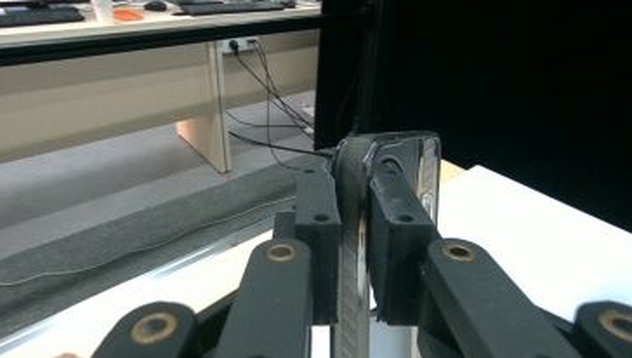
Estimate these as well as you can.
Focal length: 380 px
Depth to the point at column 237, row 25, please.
108.6cm
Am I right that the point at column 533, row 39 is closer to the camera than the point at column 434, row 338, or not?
no
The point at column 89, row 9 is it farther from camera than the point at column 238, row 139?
no
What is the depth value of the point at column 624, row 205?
101.7cm
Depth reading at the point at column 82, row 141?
145.2cm
